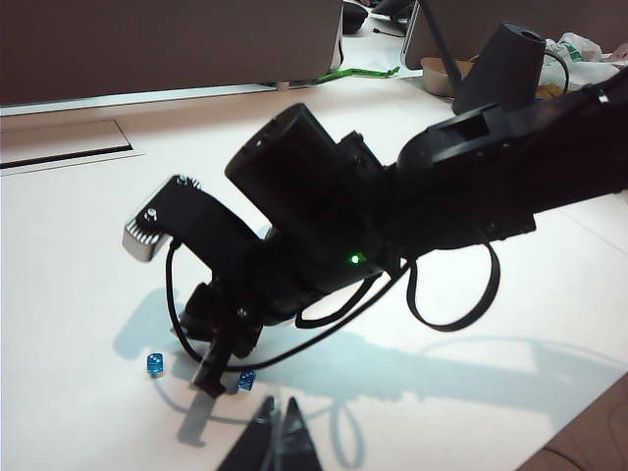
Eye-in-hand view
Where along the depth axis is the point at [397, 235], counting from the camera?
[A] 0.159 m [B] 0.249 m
[B] 0.249 m
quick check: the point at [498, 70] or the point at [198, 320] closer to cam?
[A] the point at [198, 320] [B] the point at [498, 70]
[A] the point at [198, 320]
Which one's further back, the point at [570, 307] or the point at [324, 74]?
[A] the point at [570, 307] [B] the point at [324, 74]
[B] the point at [324, 74]
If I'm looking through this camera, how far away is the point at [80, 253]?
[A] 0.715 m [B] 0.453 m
[B] 0.453 m
